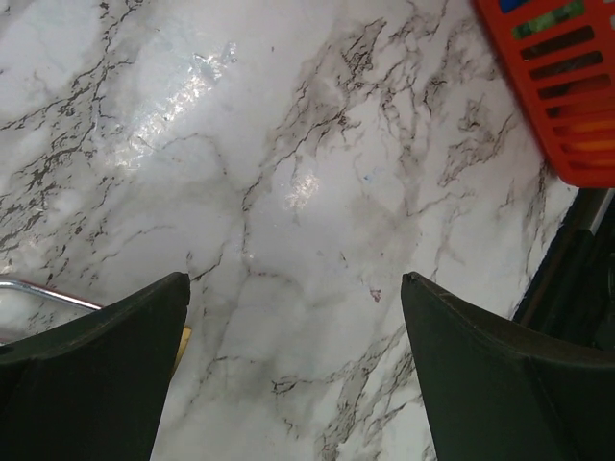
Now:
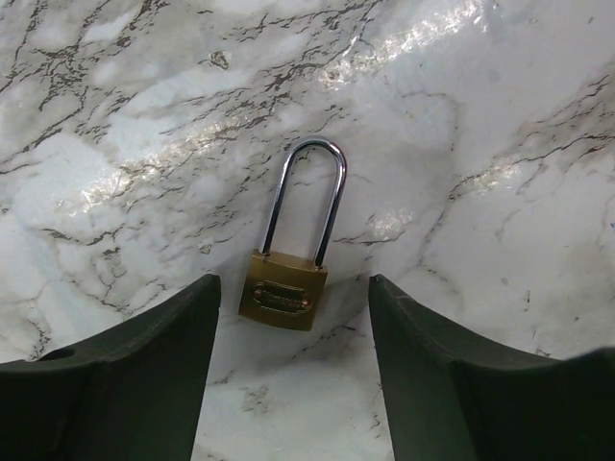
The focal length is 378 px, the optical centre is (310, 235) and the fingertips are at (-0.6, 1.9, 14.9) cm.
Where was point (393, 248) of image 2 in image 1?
[221, 271]
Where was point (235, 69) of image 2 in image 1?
out of view
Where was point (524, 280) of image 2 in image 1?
[333, 245]
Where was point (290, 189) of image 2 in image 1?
[100, 267]
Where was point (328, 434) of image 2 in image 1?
out of view
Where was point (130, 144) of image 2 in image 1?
out of view
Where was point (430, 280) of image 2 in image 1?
[266, 281]
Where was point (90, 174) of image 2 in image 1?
out of view
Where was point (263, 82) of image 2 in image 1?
[22, 182]
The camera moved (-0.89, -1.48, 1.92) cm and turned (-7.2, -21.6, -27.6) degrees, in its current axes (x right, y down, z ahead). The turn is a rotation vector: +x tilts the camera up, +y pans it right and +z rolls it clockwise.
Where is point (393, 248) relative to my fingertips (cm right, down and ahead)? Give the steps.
In image 1: (221, 271)
Lens distortion: small
Without the rotation = (221, 271) rotated by (7.2, 21.6, 27.6) degrees = (365, 214)
Disparity in y = 214 - 248 = -34 px
Pixels from centre = 214 - 235 = -21 px
Depth = (focal length * move down - pixels from centre * move ahead) / disparity = (378 * (-1.48) - (-21) * 1.92) / (-34) = (-559.44 - (-40.32)) / (-34) = -519.12 / (-34) = 15.3 cm
Right of the camera = (x - centre x) * depth / focal length = (393 - 310) * 15.3 / 378 = 3.4 cm
Down from the camera = (y - centre y) * depth / focal length = (248 - 235) * 15.3 / 378 = 0.5 cm
From the fingertips = (right, down, depth) - fingertips = (3.4, 0.5, 15.3) - (-0.6, 1.9, 14.9) = (4.0, -1.4, 0.4) cm
Between the fingers? maybe
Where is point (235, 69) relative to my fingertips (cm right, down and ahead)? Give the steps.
In image 1: out of view, so can't triangulate
Estimated depth ~ 13.3 cm
Right of the camera = (x - centre x) * depth / focal length = (235 - 310) * 13.3 / 378 = -2.6 cm
Down from the camera = (y - centre y) * depth / focal length = (69 - 235) * 13.3 / 378 = -5.8 cm
From the fingertips = (right, down, depth) - fingertips = (-2.6, -5.8, 13.3) - (-0.6, 1.9, 14.9) = (-2.0, -7.7, -1.6) cm
Between the fingers? no
